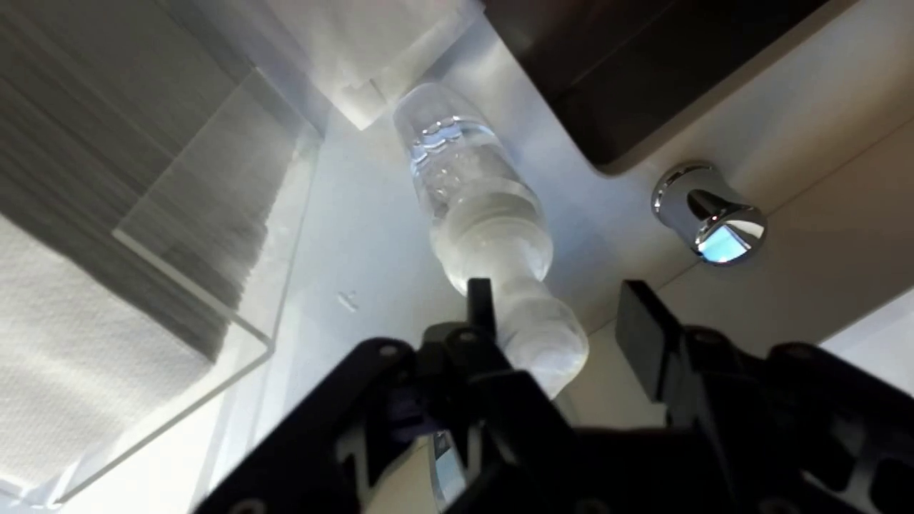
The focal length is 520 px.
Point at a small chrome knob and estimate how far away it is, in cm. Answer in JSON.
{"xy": [706, 213], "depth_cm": 29.2}
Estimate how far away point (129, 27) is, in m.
0.20
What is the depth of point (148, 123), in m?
0.17
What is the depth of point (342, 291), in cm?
33.6
